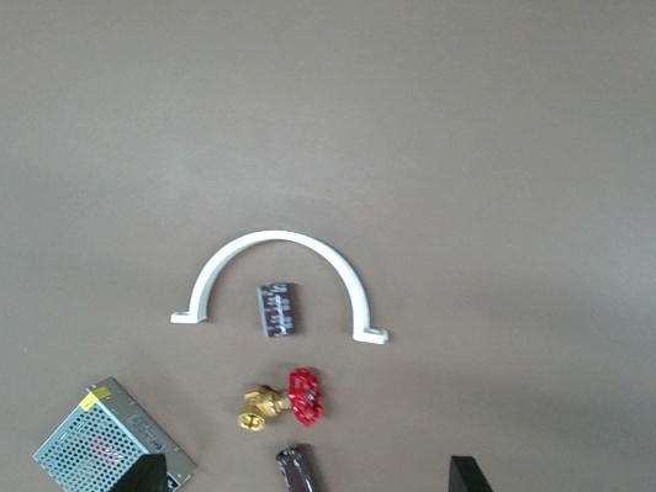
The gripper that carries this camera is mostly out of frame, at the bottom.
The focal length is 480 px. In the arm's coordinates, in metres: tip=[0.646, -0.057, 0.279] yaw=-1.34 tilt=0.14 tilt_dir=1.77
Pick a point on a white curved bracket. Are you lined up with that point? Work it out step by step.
White curved bracket: pixel (365, 333)
Where the gripper would land: (370, 342)
Offset right in the picture: about -0.002 m
Offset up in the picture: about 0.012 m
Picture right, in the arm's axes = (cos(yaw), sin(yaw)) = (cos(-1.34), sin(-1.34)) = (0.229, -0.973)
Picture up, in the arm's axes = (-sin(yaw), cos(yaw)) = (0.973, 0.229)
Move = offset right * picture right + offset up * picture up = -0.002 * (0.229, -0.973) + 0.012 * (0.973, 0.229) = (0.011, 0.005) m
Target = tip + move = (0.646, -0.057) + (0.011, 0.005) = (0.657, -0.052) m
Distance to move = sqrt(0.011^2 + 0.005^2) = 0.012 m
Lined up (within 0.02 m)? 0.012 < 0.02, so yes
